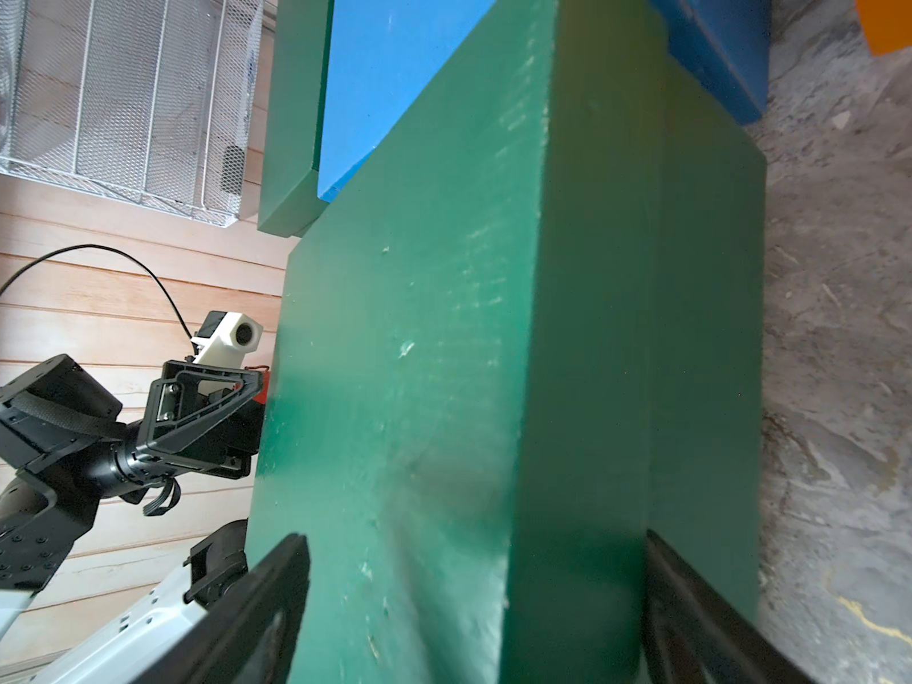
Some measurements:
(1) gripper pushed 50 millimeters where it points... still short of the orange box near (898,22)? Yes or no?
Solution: Yes
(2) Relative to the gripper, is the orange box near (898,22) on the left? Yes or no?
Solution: No
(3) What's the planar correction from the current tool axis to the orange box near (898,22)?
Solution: Right by 138 millimeters; up by 118 millimeters
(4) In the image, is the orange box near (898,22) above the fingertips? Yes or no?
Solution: Yes
